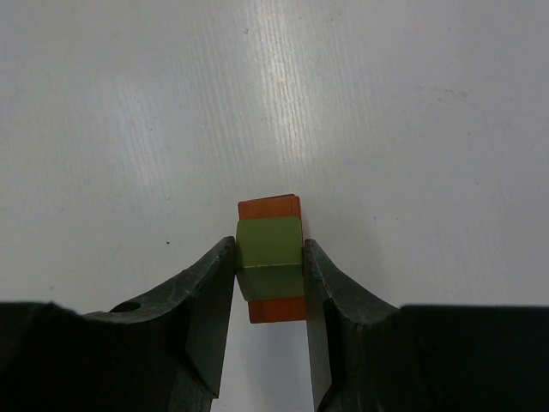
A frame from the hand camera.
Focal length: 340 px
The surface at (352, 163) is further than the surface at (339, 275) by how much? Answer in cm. 13.1
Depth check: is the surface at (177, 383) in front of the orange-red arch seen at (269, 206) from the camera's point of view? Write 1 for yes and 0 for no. 1
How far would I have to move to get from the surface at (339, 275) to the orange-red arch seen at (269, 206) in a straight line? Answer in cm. 6.9
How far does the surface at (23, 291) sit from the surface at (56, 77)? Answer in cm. 16.2
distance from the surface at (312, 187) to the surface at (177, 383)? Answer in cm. 17.6
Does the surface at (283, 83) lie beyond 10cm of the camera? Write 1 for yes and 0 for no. 1
